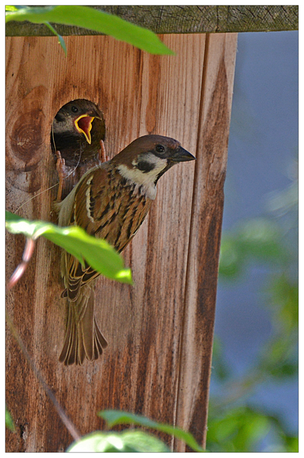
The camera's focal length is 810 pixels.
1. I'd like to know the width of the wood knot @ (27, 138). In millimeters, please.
18
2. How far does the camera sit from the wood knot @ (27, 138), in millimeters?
446
